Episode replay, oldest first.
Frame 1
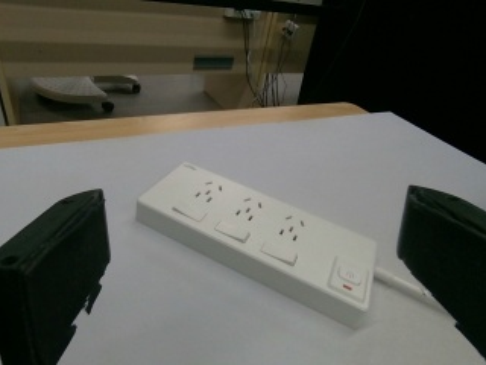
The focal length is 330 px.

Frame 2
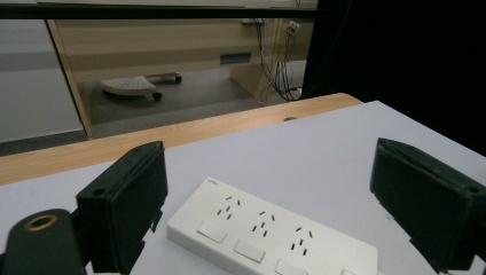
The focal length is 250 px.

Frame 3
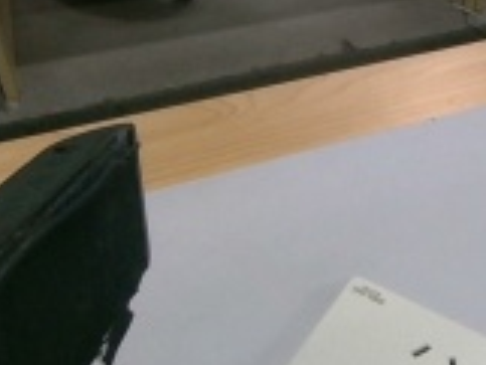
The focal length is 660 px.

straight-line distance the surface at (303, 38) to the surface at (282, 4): 18.1 cm
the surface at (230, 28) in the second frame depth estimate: 143.9 cm
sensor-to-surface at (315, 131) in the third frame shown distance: 42.8 cm
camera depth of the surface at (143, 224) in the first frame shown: 30.7 cm
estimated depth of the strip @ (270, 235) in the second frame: 26.4 cm
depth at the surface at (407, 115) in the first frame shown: 124.3 cm
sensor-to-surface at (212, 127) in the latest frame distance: 43.7 cm
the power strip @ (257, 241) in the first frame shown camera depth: 28.6 cm
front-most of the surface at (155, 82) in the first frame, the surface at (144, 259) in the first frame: the surface at (144, 259) in the first frame
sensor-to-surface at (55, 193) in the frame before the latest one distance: 31.5 cm
